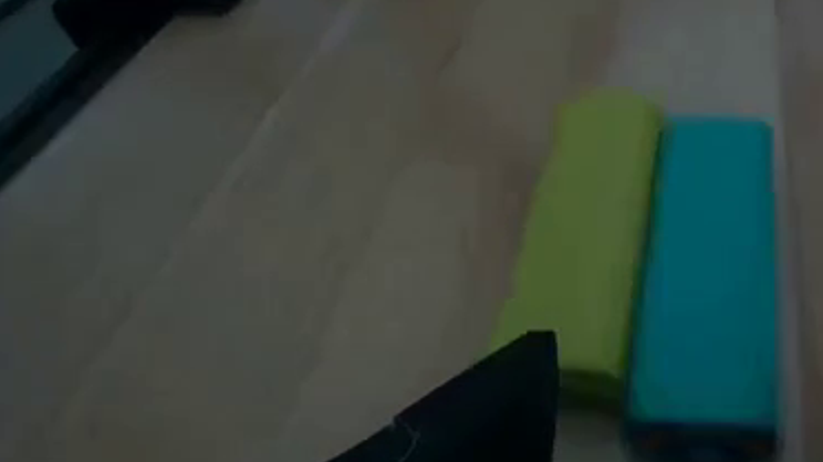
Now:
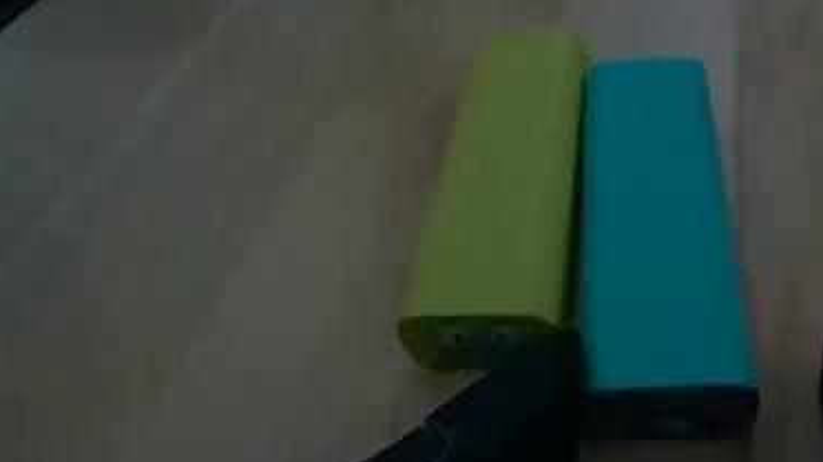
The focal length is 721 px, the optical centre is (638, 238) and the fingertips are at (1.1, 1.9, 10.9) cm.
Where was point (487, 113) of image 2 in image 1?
[573, 169]
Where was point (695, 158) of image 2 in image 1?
[763, 208]
